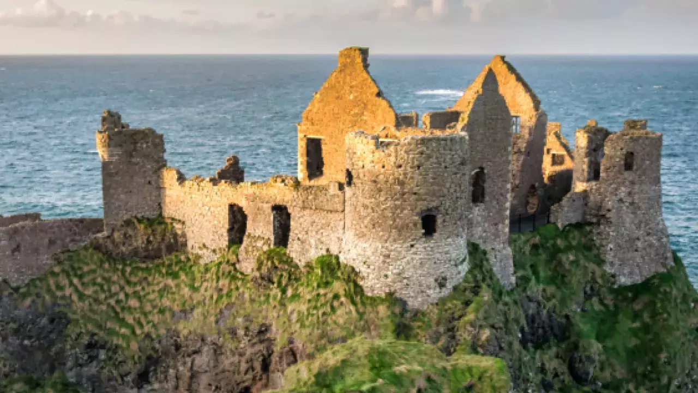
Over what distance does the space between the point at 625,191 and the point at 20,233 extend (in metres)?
28.5

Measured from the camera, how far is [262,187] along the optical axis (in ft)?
120

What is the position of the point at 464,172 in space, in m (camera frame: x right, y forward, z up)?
(4.42, 32.12, 0.91)

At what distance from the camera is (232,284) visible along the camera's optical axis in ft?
122

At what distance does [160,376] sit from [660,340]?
73.7 feet

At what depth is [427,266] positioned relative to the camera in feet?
105

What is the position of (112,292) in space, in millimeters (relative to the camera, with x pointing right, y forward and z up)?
(-11006, 39062, -4481)

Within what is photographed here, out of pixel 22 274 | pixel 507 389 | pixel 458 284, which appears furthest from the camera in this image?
pixel 22 274

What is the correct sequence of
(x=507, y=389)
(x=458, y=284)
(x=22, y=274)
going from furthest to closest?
(x=22, y=274) > (x=458, y=284) > (x=507, y=389)

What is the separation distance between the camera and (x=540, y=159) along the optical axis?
147 ft

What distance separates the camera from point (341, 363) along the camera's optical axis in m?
22.7

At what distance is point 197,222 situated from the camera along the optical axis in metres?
39.1

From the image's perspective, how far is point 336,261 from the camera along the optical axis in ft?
112

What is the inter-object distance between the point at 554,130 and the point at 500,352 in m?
18.5

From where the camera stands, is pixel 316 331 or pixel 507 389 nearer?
pixel 507 389

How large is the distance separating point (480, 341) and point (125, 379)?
1578 cm

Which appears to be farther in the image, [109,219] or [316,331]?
[109,219]

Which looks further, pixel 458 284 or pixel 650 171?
pixel 650 171

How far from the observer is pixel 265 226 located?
36.8 meters

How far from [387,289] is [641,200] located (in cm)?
1496

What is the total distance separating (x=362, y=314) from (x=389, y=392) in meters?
10.7

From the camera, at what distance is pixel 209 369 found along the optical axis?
35.8m

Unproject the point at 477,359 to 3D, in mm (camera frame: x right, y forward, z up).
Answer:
(3980, 25891, -5040)
